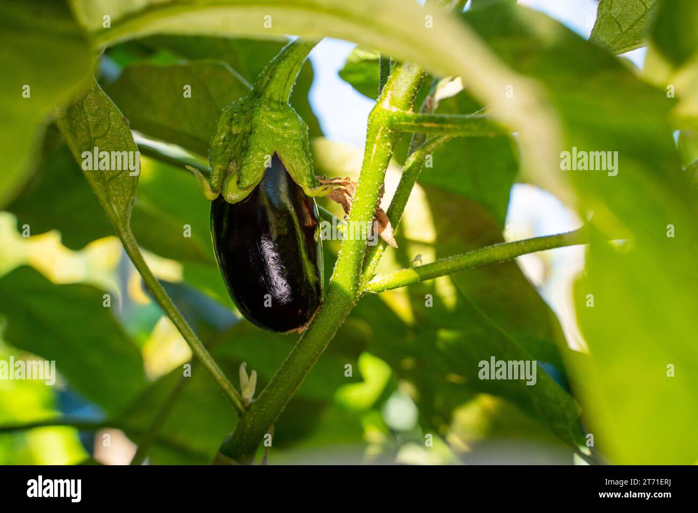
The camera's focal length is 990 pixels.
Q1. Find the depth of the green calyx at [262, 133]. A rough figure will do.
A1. 50 centimeters.

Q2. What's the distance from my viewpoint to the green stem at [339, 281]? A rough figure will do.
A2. 48 centimeters.

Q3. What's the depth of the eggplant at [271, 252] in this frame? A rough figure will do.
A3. 50 centimeters.

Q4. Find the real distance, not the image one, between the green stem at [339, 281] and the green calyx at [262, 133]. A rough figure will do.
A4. 9 centimeters.

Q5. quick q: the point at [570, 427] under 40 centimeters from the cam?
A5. No.

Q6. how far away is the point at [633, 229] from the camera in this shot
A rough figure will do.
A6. 33 centimeters.

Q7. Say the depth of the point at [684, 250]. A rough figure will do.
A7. 34 centimeters.

